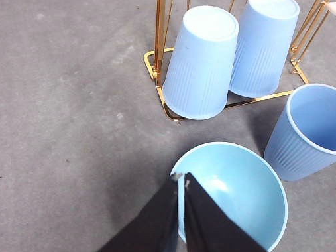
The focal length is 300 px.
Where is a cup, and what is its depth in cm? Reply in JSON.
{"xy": [295, 154], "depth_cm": 31.4}
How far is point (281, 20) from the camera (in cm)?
31.7
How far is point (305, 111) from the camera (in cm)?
35.4
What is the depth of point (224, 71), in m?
0.317
